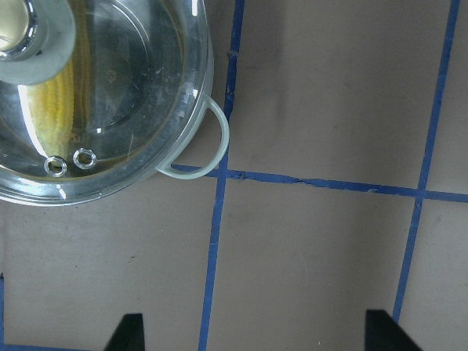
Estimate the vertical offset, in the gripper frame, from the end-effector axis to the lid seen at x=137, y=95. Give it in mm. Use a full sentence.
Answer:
The TCP, moving up or down in the gripper's frame to center on the lid seen at x=137, y=95, needs to go 126 millimetres up.
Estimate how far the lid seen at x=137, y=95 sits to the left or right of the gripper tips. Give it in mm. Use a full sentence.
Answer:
Laterally, the lid seen at x=137, y=95 lies away from the gripper tips by 99 millimetres to the left.
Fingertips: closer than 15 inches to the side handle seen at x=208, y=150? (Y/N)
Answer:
Y
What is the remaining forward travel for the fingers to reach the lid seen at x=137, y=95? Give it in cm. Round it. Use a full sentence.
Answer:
The forward offset of the lid seen at x=137, y=95 from the gripper's fingertips along the gripper's axis is 21 centimetres.
